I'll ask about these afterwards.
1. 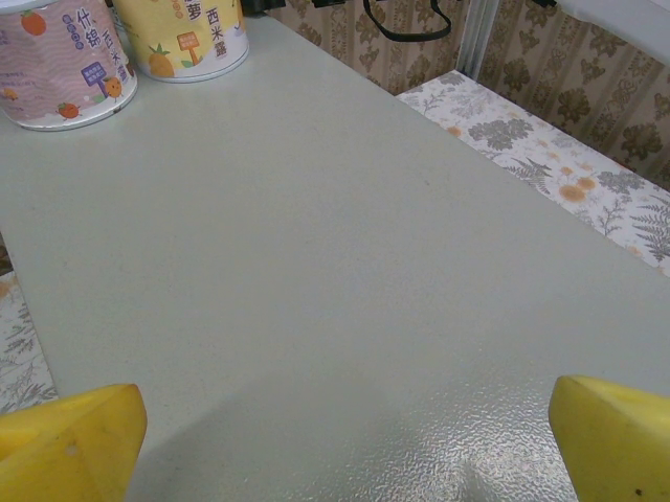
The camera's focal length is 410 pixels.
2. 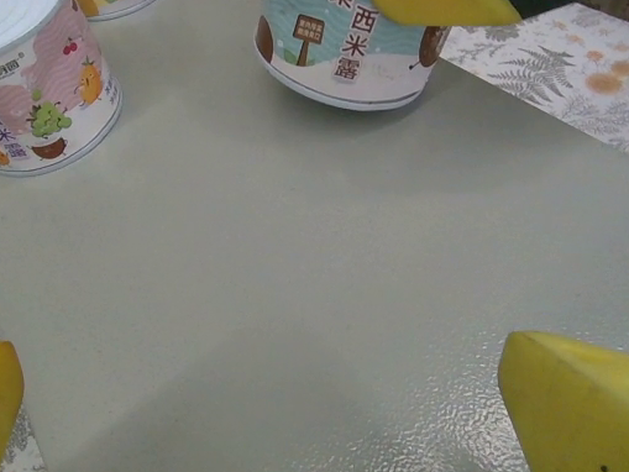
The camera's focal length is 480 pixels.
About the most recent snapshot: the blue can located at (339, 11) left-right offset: 2.7cm to the right
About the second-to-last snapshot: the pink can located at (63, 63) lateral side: left
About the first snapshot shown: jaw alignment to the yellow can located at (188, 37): 8.9cm to the left and 8.2cm up
